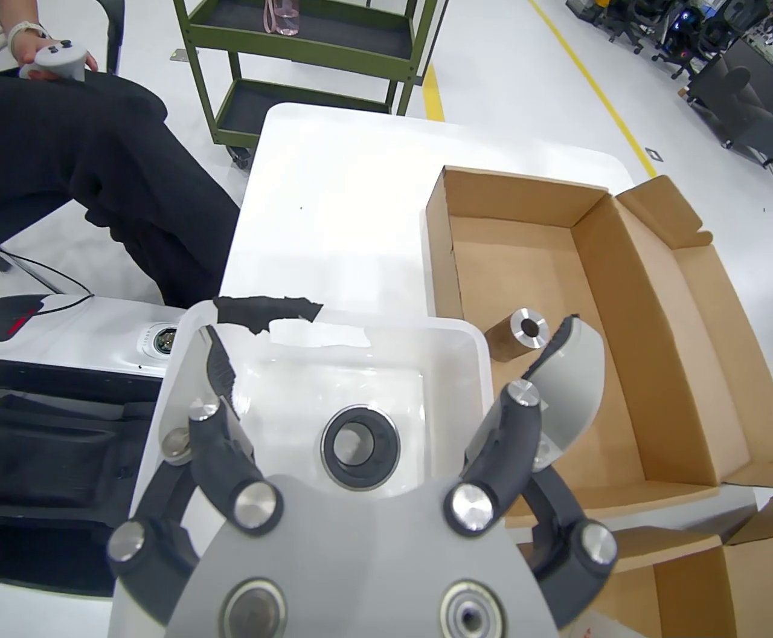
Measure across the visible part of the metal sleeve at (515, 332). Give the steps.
True size ≈ 3.7 cm
Endpoints: (509, 315), (524, 354)
Apparent size = √((524 − 509)² + (354 − 315)²) = 42 px
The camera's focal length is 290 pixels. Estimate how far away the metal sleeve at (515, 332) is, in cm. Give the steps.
Depth = focal length × true size / apparent size = 290 × 3.7 / 42 = 25.5 cm
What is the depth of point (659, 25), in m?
2.502
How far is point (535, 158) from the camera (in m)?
0.437
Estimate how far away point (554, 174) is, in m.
0.427
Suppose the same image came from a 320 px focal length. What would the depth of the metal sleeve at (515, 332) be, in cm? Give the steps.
Depth = focal length × true size / apparent size = 320 × 3.7 / 42 = 28.2 cm
